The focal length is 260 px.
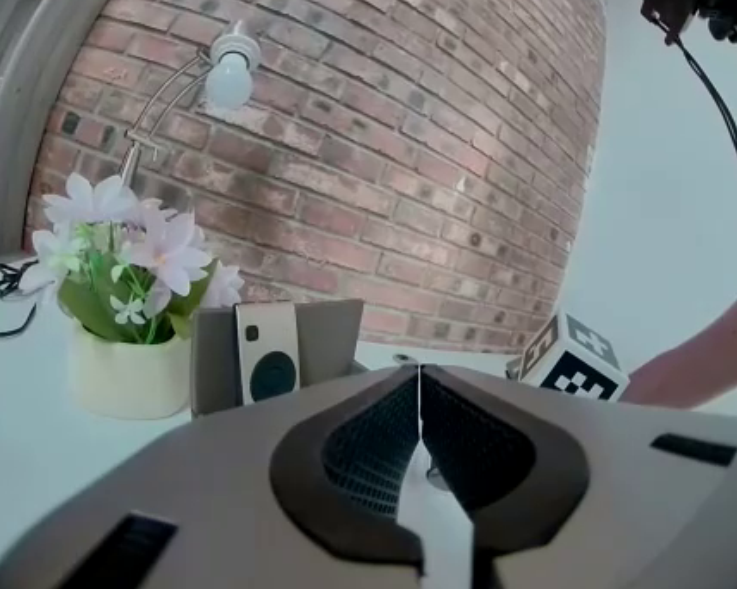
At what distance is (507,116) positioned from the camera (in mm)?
497

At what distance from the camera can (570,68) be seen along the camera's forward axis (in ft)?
1.609

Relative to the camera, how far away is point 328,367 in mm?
238

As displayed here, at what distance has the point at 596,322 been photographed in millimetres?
635

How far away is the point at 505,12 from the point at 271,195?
0.792 metres

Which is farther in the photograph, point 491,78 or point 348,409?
point 491,78

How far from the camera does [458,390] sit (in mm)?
90

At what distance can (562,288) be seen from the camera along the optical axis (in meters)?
0.747

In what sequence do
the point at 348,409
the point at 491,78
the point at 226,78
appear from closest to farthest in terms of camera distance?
the point at 348,409, the point at 226,78, the point at 491,78

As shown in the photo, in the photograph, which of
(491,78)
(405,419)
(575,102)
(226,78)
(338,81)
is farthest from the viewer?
(575,102)

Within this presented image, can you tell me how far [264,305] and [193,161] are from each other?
1.301 ft

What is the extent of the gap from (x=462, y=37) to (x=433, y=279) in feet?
1.966

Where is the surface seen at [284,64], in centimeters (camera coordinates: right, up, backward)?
(-17.0, 39.6, -35.3)

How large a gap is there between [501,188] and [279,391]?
0.645 meters

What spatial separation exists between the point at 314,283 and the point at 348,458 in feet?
1.467

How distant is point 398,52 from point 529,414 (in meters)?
0.615

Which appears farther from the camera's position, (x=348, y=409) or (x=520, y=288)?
(x=520, y=288)

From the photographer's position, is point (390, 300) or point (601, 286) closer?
point (390, 300)

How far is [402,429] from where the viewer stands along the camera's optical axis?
0.103 meters

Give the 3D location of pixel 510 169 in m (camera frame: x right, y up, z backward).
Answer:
(0.362, 0.316, -0.549)

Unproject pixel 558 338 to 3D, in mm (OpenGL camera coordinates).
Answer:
(131, -36, -155)

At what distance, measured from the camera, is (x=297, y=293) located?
1.650 ft

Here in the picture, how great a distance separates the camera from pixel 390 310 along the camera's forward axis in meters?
0.575
